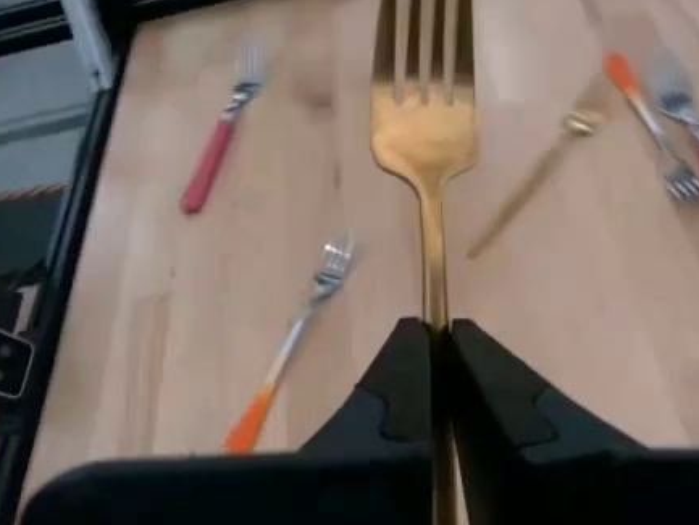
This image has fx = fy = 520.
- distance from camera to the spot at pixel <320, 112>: 19 in
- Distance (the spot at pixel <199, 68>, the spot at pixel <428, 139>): 20 in
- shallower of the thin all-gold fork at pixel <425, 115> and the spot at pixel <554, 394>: The spot at pixel <554, 394>
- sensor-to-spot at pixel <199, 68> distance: 22 in
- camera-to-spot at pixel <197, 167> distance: 19 in
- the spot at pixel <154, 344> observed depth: 16 in
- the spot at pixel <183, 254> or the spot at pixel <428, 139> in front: The spot at pixel <428, 139>
